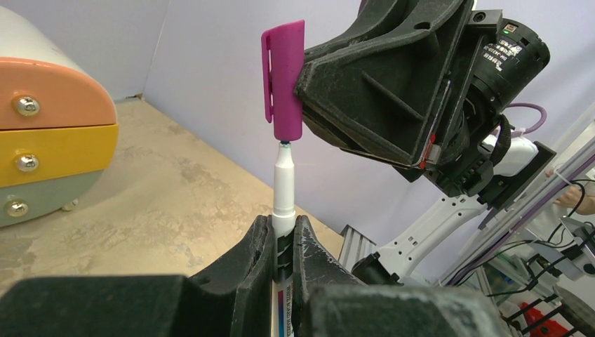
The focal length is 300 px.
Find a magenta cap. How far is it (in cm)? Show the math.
Location: (284, 81)
Opposite edges: (282, 24), (282, 140)
Apparent span = 140 - 24 = 116 px
Physical span: about 3.9 cm
Depth = focal length * physical span / apparent span = 300 * 3.9 / 116 = 10.1 cm
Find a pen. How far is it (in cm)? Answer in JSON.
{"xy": [283, 186], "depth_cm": 11.8}
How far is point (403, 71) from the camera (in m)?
0.151
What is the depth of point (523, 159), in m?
0.423
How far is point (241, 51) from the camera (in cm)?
78.6
